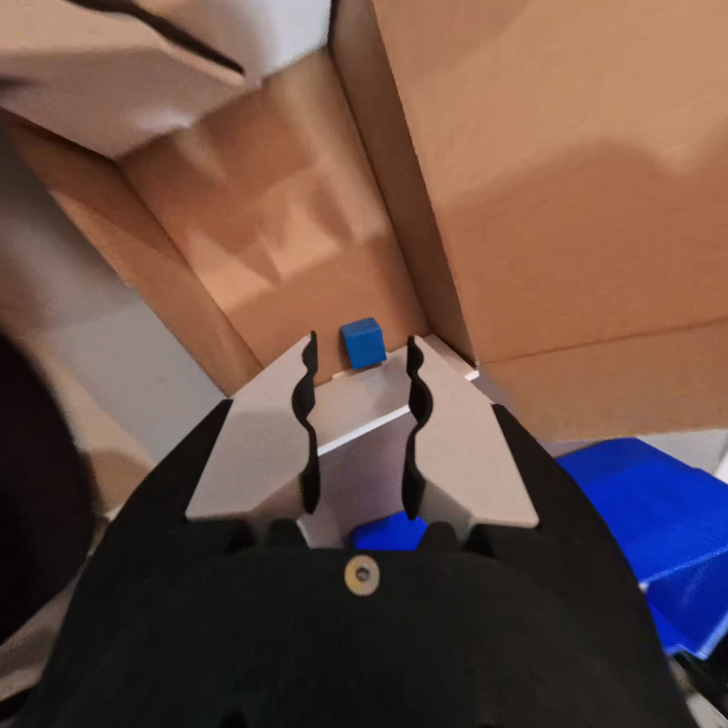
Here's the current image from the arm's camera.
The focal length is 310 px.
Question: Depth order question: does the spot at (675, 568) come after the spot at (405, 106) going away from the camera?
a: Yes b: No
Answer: a

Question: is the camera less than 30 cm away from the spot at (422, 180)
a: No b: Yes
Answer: b

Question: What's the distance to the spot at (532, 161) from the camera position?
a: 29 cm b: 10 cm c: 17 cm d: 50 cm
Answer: b

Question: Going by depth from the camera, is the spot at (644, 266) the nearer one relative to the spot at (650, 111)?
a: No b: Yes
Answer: a

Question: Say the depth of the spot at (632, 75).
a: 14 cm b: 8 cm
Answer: b

